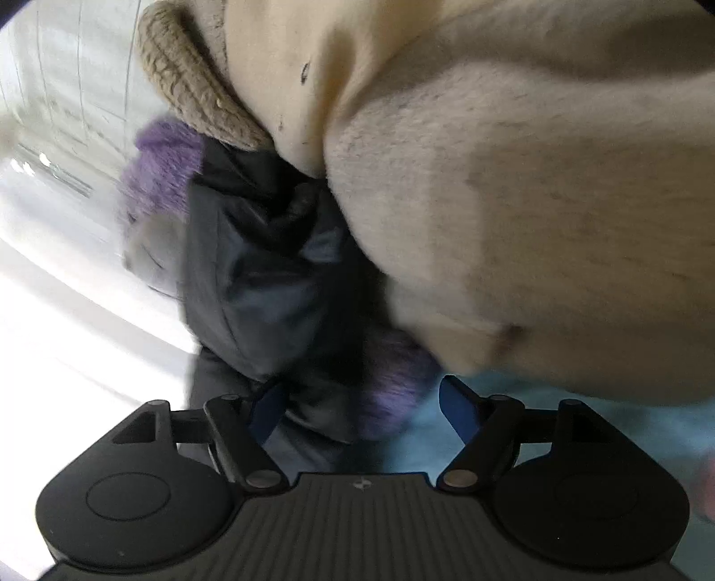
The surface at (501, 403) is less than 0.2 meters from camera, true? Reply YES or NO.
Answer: YES.
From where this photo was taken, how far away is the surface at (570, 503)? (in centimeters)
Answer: It's about 4.4 centimeters away.
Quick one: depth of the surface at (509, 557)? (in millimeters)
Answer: Maybe 36 millimeters.
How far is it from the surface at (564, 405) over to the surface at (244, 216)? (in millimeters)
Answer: Around 141 millimeters, point to point.
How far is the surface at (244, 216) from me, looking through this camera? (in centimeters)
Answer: The surface at (244, 216) sits about 13.6 centimeters away.
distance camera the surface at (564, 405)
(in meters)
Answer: Maybe 0.083 meters.
